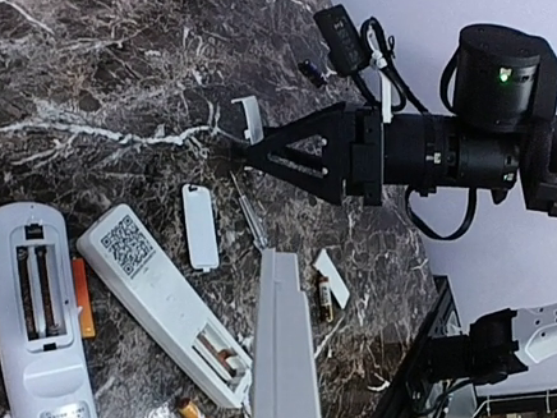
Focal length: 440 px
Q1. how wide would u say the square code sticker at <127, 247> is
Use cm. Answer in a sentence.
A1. The breadth of the square code sticker at <127, 247> is about 2.8 centimetres.

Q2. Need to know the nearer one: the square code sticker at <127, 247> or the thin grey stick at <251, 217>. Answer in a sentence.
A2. The nearer to the camera, of the square code sticker at <127, 247> and the thin grey stick at <251, 217>, is the square code sticker.

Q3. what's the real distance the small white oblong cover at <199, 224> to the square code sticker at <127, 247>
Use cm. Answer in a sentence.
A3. The 3D distance between the small white oblong cover at <199, 224> and the square code sticker at <127, 247> comes to 7.9 centimetres.

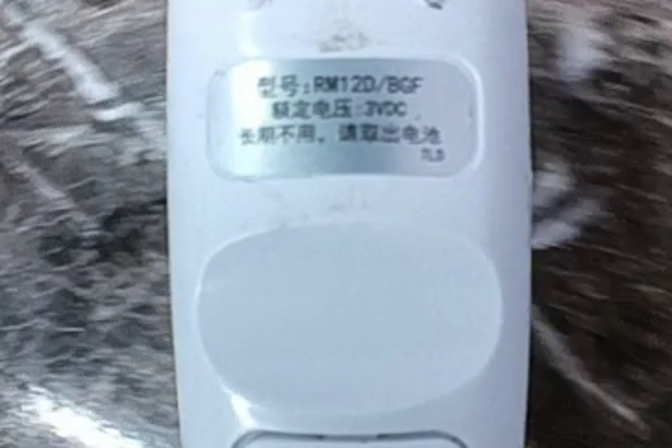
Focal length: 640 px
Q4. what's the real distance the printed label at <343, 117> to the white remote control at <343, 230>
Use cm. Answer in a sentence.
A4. The 3D distance between the printed label at <343, 117> and the white remote control at <343, 230> comes to 1.2 centimetres.

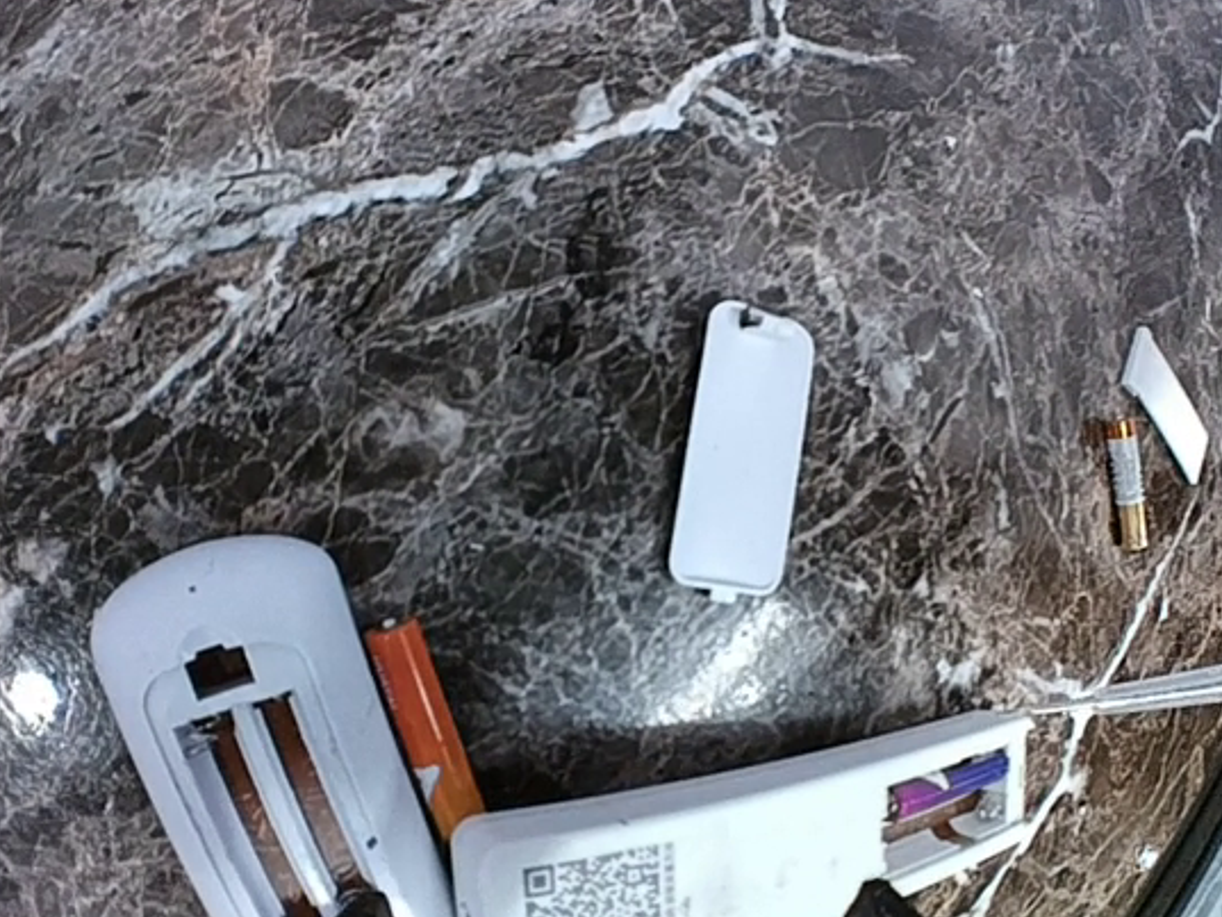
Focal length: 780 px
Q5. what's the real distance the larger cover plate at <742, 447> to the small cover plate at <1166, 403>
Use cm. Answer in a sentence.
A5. The 3D distance between the larger cover plate at <742, 447> and the small cover plate at <1166, 403> comes to 18.4 centimetres.

